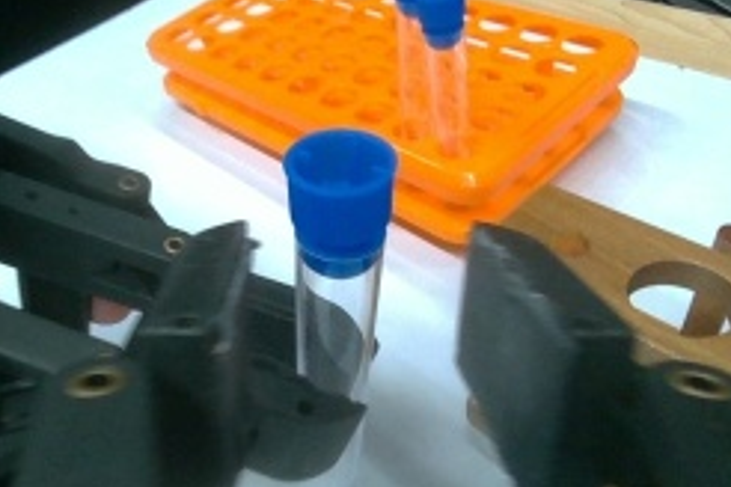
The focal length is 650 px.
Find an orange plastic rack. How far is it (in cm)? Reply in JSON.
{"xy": [274, 57], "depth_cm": 33.8}
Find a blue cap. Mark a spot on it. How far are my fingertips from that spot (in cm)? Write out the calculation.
Where the fingertips would meet: pixel (344, 280), depth ≈ 11.2 cm
Blue cap: pixel (340, 161), depth ≈ 10.5 cm
Ahead = object depth - fingertip depth = 10.5 - 11.2 = -0.7 cm
Right of the fingertips ≈ -0.1 cm
Down from the fingertips ≈ -2.0 cm
Distance = √(ahead² + right² + down²) = √((-0.7)² + (-0.1)² + (-2.0)²) = 2.1 cm
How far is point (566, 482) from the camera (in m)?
0.08
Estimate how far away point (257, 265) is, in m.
0.30
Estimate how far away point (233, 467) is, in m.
0.08
